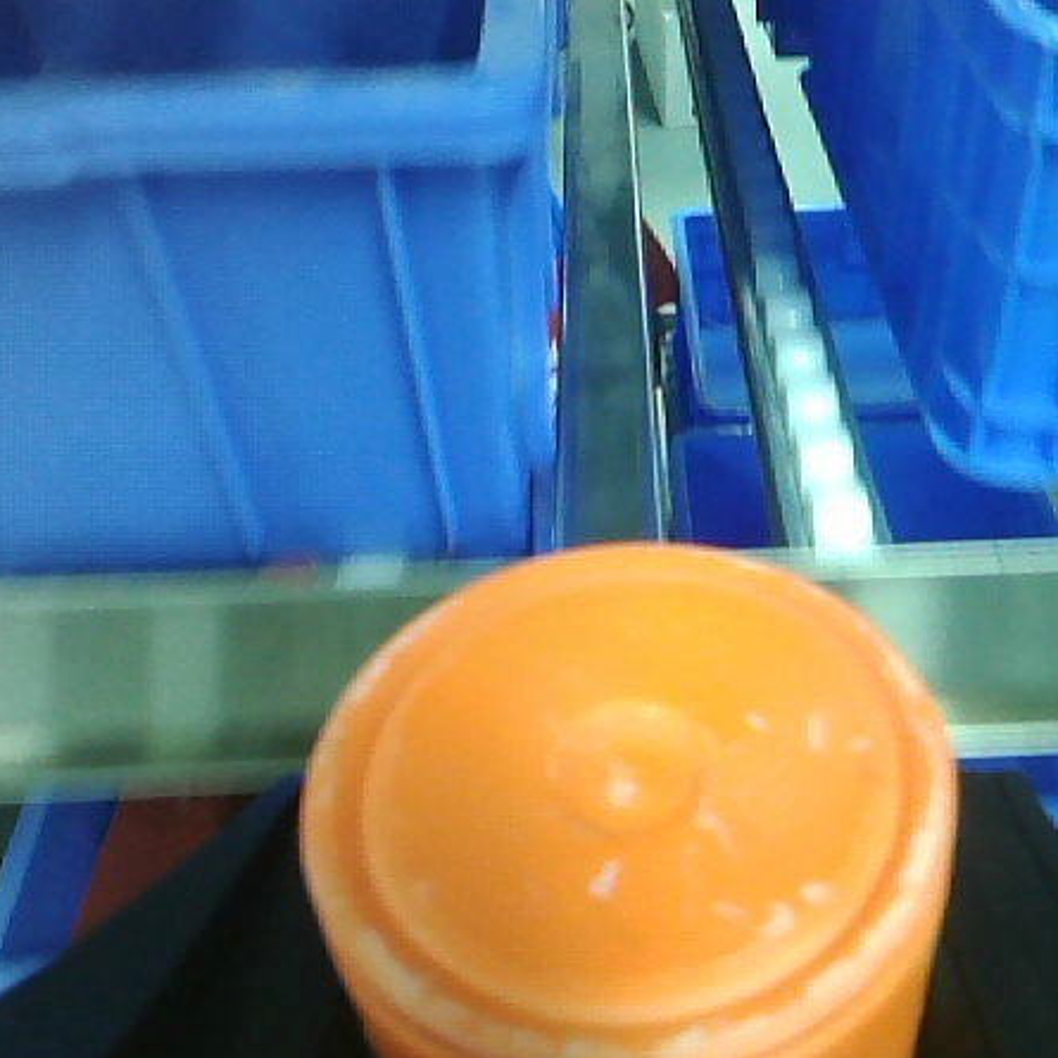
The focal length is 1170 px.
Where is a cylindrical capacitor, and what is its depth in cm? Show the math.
Pixel: (631, 819)
Edge pixels: (300, 841), (954, 841)
Apparent size = 954 - 300 = 654 px
Physical size ≈ 4.8 cm
Distance = focal length * physical size / apparent size = 1170 * 4.8 / 654 = 8.6 cm
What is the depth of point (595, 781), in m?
0.084
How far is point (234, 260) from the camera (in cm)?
32.2
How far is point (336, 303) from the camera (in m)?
0.334
